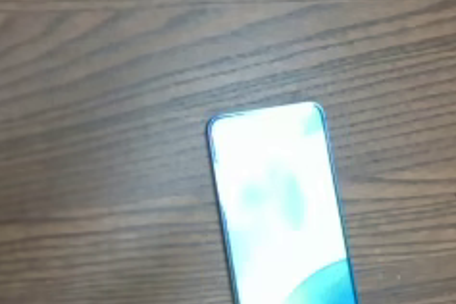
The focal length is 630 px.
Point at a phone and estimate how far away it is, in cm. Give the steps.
Pixel: (274, 168)
Edges: (225, 248), (343, 228)
Apparent size = √((343 - 225)² + (248 - 228)²) = 120 px
True size ≈ 7.4 cm
Distance from the camera = focal length × true size / apparent size = 630 × 7.4 / 120 = 38.9 cm
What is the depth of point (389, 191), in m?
0.418
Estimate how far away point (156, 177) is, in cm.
38.0
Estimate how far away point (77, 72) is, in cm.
37.9
